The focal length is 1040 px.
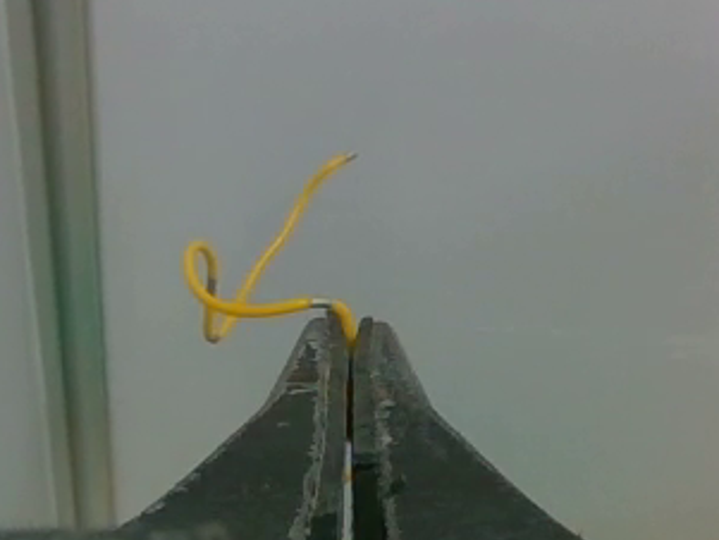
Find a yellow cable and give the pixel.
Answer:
(256, 273)

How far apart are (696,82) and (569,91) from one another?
2.33 inches

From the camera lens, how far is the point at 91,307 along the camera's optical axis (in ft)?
1.758

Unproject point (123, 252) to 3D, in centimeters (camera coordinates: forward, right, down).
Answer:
(53.2, -12.2, -1.0)

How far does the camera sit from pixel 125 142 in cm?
49.3

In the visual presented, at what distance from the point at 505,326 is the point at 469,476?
1.582 feet

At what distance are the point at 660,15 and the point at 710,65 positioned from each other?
1.46 inches

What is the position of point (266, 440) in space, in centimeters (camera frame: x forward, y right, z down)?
(9.9, -0.9, 1.6)

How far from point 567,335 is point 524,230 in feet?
0.257

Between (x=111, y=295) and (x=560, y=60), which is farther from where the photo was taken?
(x=111, y=295)

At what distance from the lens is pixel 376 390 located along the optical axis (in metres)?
0.112

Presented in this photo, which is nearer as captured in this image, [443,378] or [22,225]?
[22,225]

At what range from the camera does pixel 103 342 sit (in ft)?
1.866

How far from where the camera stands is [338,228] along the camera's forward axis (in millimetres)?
526

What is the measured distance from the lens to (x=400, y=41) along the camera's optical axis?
1.515ft

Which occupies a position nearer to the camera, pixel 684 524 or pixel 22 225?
pixel 22 225

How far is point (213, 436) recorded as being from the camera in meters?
0.618

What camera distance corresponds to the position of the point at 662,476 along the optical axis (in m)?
0.648
